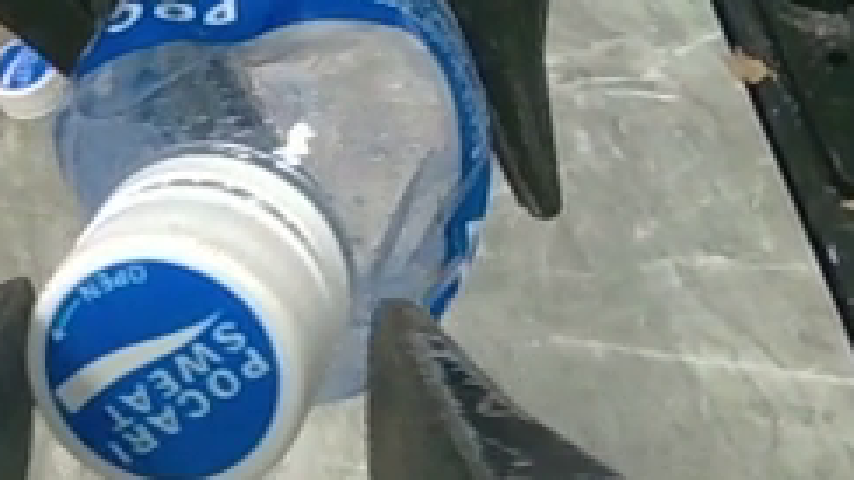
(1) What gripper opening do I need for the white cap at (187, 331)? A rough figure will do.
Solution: 3 centimetres
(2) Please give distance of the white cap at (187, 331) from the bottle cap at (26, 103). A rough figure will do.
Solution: 41 centimetres
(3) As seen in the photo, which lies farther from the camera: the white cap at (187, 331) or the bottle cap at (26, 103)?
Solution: the bottle cap
